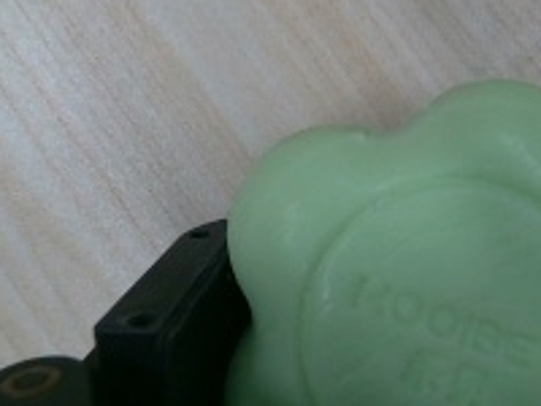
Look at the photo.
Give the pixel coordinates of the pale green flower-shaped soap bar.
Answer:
(461, 315)
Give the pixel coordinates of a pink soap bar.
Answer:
No pink soap bar in view
